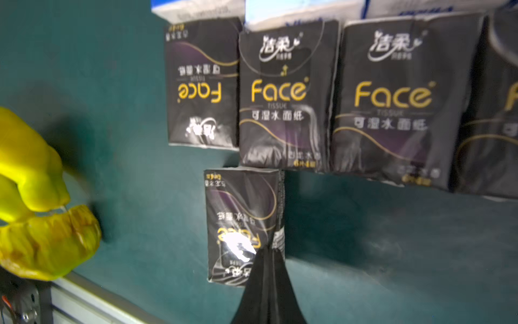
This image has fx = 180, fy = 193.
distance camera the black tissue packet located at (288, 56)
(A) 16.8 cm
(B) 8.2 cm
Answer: (B) 8.2 cm
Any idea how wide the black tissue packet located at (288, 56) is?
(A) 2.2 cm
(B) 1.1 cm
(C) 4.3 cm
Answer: (C) 4.3 cm
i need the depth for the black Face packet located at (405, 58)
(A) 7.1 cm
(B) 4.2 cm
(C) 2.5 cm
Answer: (A) 7.1 cm
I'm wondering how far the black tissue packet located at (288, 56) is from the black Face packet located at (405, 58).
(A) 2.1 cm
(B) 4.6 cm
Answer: (B) 4.6 cm
